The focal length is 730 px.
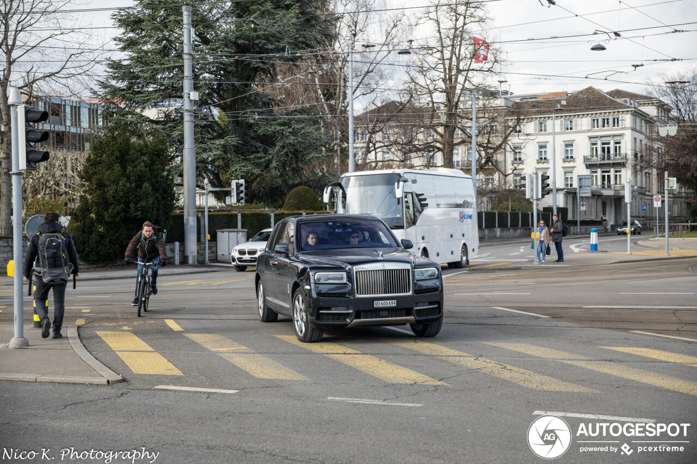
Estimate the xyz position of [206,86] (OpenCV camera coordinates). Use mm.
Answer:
(-7426, -7610, 38281)

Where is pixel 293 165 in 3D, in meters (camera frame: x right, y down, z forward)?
(-3.09, -3.78, 41.47)

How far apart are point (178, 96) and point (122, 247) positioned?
13.2 meters

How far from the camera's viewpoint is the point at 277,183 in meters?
43.2

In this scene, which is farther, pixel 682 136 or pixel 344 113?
pixel 682 136

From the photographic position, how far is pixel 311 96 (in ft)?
163

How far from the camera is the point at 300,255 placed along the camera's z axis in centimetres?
1074

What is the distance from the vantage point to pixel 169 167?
39344 mm

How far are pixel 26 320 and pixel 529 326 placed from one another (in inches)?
354

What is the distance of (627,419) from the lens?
5.67 m

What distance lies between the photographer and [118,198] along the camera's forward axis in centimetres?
2825

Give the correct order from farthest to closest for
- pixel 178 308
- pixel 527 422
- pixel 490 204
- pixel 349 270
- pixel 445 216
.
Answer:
pixel 490 204
pixel 445 216
pixel 178 308
pixel 349 270
pixel 527 422

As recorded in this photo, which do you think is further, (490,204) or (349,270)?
(490,204)

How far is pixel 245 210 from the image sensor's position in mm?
40000

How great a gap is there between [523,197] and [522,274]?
4699 cm

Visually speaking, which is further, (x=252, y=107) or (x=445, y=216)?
(x=252, y=107)

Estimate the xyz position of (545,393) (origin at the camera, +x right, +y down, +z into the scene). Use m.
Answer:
(1.79, 1.47, 6.69)

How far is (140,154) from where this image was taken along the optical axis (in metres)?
29.4

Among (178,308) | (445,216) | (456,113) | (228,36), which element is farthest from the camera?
(456,113)

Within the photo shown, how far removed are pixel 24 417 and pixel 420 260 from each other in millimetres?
5618

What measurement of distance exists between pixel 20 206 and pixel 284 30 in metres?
31.7

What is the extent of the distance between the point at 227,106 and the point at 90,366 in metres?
36.1

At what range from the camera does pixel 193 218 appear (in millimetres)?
30750
